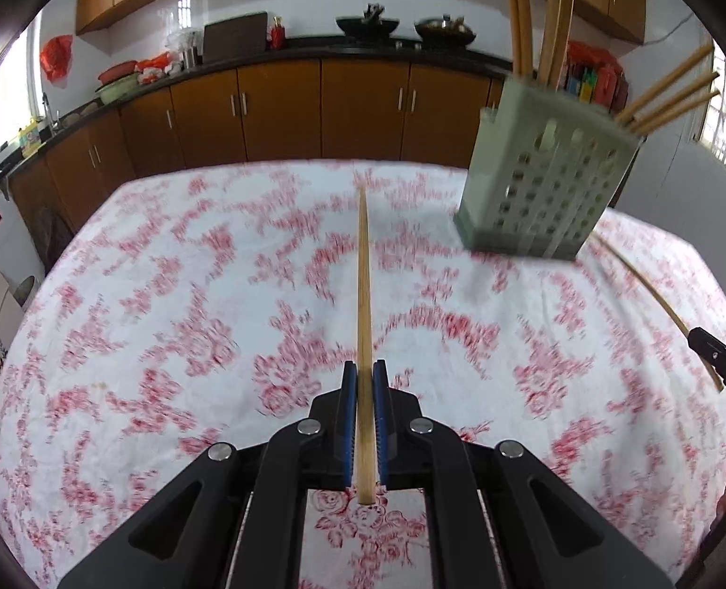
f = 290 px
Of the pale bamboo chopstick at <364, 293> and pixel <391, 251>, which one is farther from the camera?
pixel <391, 251>
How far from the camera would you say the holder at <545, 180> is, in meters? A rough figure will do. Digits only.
0.17
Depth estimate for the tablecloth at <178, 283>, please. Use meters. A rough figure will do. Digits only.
0.18
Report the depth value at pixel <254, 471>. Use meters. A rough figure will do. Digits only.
0.06
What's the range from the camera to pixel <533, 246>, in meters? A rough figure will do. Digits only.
0.22
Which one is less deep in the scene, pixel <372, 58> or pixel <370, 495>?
pixel <370, 495>
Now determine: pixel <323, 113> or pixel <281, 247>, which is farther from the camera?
pixel <323, 113>
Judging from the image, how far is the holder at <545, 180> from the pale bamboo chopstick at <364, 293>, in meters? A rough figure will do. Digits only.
0.15
